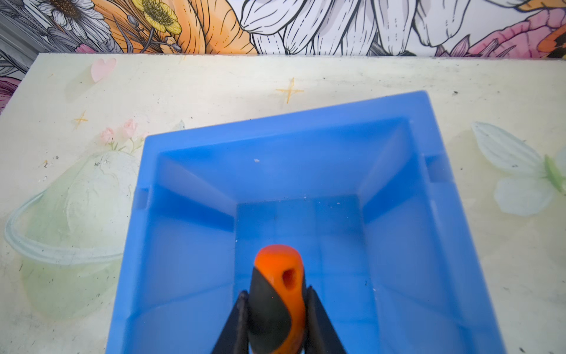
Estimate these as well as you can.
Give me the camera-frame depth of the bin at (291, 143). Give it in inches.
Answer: 4.2 inches
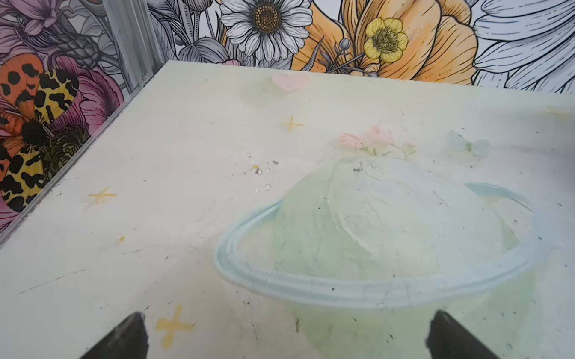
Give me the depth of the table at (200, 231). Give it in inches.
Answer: 9.3 inches
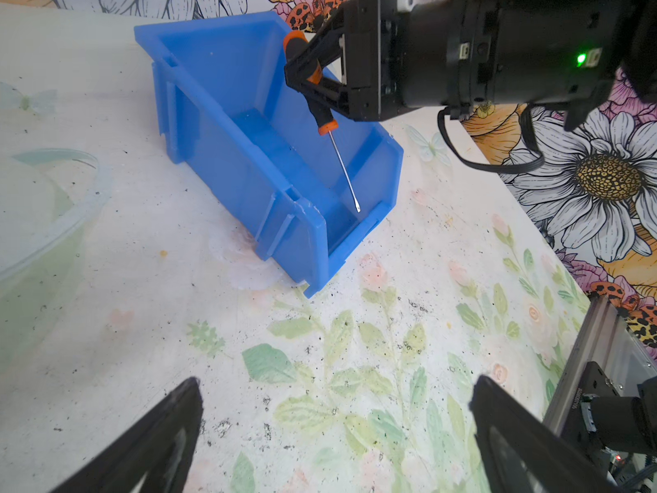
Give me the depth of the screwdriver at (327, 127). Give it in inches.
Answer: 9.8 inches
